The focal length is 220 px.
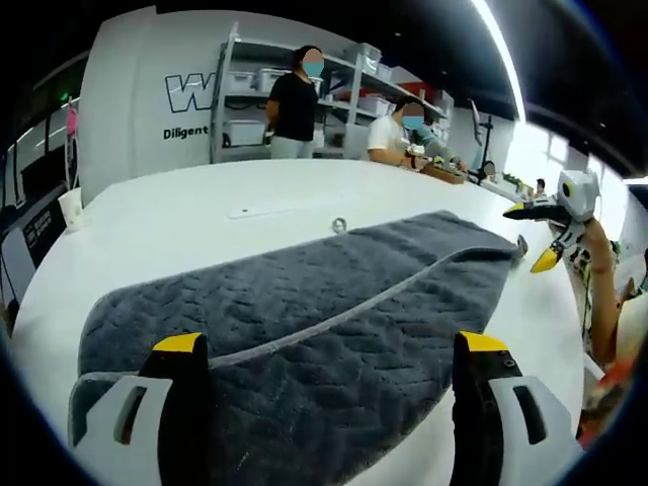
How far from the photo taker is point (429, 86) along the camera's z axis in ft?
11.632

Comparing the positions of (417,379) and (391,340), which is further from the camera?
(391,340)

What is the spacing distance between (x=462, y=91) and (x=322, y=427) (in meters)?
5.671

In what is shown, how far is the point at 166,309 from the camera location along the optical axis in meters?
0.144

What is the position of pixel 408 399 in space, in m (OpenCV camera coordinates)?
(0.054, 0.106, 0.110)

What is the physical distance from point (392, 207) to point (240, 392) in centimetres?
45.8

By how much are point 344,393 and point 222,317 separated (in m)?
0.112

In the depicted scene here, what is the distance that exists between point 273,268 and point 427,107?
429.8 centimetres

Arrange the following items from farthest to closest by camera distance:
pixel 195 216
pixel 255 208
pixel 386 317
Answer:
1. pixel 255 208
2. pixel 195 216
3. pixel 386 317

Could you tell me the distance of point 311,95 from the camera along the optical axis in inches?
54.49

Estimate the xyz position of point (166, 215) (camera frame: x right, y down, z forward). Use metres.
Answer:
(-0.303, -0.051, 0.316)

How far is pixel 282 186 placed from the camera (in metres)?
0.520

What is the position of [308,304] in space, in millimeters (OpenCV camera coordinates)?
(-18, 54, 185)

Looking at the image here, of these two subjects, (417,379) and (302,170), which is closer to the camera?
(417,379)

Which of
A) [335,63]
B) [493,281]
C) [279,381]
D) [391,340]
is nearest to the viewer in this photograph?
[279,381]

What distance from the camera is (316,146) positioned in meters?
2.422

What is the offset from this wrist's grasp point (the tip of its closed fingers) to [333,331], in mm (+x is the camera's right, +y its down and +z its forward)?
(6, 20, 36)

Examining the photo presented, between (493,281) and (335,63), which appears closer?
(493,281)

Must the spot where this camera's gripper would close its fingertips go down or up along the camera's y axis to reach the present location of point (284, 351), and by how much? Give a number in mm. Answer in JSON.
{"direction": "down", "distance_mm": 27}

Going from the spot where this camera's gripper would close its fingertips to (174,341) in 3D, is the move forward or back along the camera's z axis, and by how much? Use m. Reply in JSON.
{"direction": "back", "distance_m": 0.046}

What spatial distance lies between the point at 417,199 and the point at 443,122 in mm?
4678

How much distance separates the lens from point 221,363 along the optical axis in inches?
4.60

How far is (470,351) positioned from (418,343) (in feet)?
0.293

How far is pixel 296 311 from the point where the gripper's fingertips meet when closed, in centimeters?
5.7

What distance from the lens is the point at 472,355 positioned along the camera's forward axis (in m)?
0.070

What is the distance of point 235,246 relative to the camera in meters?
0.256

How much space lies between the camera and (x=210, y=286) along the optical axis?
18.4 centimetres
